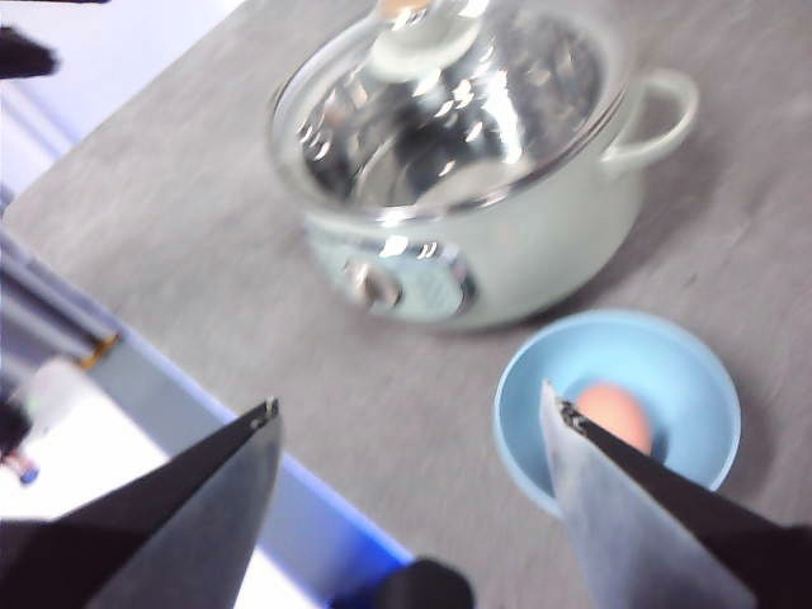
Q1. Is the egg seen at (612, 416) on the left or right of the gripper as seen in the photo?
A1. right

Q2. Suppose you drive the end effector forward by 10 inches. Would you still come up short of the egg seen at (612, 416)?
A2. nope

